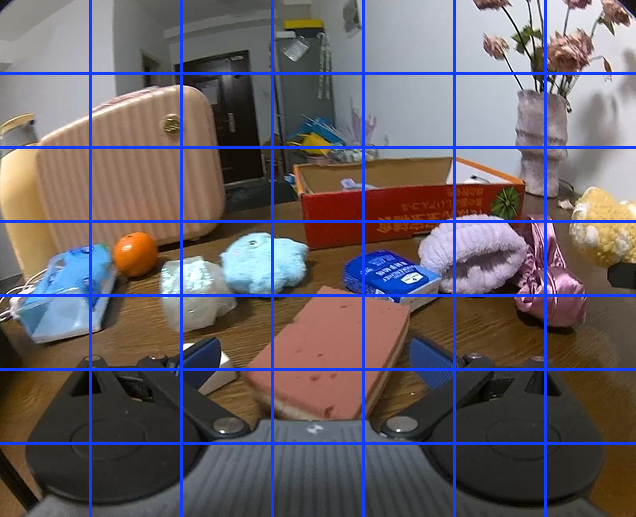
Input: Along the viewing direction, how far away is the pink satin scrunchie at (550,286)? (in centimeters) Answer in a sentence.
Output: From where the picture was taken, the pink satin scrunchie at (550,286) is about 17.4 cm away.
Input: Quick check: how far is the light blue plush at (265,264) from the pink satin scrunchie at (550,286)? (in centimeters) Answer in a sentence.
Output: The actual distance between the light blue plush at (265,264) and the pink satin scrunchie at (550,286) is close to 24.9 cm.
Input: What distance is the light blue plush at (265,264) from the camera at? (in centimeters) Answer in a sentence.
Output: The z-distance from the camera to the light blue plush at (265,264) is 27.5 cm.
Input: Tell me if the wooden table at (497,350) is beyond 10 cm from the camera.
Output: yes
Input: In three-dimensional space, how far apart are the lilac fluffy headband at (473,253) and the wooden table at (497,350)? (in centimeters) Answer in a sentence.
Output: The 3D distance between the lilac fluffy headband at (473,253) and the wooden table at (497,350) comes to 8.6 cm.
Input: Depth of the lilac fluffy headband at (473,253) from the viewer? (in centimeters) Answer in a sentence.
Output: Along the camera's viewing axis, the lilac fluffy headband at (473,253) is 23.0 cm out.
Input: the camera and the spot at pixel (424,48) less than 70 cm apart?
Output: no
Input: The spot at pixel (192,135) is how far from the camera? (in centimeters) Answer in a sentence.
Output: Along the camera's viewing axis, the spot at pixel (192,135) is 34.6 cm out.
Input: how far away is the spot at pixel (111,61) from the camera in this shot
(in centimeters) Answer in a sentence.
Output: The depth of the spot at pixel (111,61) is 161.3 cm.
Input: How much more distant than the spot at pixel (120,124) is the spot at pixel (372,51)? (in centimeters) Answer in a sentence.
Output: From the viewpoint, the spot at pixel (372,51) is farther than the spot at pixel (120,124) by approximately 126.3 cm.
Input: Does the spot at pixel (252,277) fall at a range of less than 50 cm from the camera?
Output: yes
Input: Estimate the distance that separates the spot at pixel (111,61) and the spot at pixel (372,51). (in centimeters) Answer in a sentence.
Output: The actual distance between the spot at pixel (111,61) and the spot at pixel (372,51) is close to 214.0 cm.
